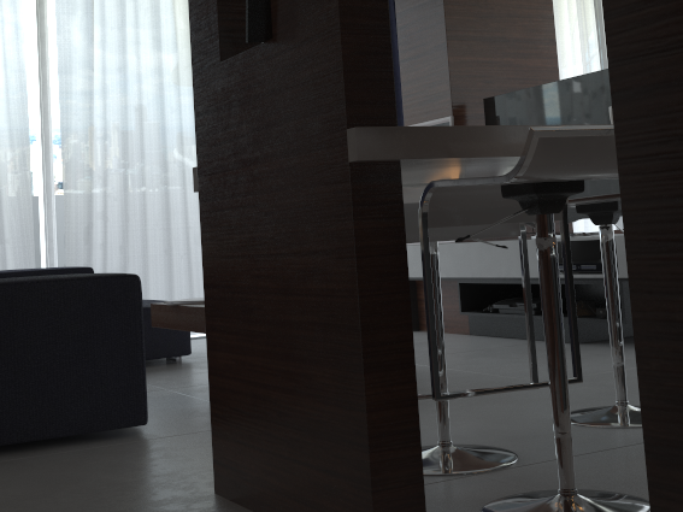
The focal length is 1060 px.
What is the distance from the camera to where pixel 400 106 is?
7.68m

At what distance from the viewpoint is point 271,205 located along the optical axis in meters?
2.17

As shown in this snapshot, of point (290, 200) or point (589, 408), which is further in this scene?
point (589, 408)

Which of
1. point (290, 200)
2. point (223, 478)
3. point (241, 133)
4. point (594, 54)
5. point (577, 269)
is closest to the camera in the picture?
point (290, 200)

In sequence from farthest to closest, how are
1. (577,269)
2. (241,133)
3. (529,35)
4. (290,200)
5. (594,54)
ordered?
(594,54)
(529,35)
(577,269)
(241,133)
(290,200)

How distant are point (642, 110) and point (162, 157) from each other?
5.76 meters

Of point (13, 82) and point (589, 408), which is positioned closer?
point (589, 408)

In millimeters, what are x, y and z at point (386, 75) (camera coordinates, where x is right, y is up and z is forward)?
(82, 329, 1927)

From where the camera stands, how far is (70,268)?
19.5ft

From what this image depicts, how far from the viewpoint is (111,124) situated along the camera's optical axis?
6.72 metres

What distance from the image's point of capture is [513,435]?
303 cm

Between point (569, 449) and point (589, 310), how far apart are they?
9.98 feet

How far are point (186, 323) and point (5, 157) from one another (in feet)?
9.03

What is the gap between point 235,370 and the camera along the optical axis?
2383 mm

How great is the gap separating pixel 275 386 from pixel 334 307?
319 mm

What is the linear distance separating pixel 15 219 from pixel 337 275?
4.92 m

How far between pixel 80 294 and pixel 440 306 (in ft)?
3.84

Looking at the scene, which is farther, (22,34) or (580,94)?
(22,34)

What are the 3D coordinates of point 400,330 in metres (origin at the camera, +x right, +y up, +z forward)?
(0.10, -0.13, 1.93)

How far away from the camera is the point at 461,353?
5079mm

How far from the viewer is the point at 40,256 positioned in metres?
6.61

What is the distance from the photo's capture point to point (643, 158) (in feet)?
4.18

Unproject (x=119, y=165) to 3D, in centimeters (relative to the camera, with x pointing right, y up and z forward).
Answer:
(-141, 57, 670)
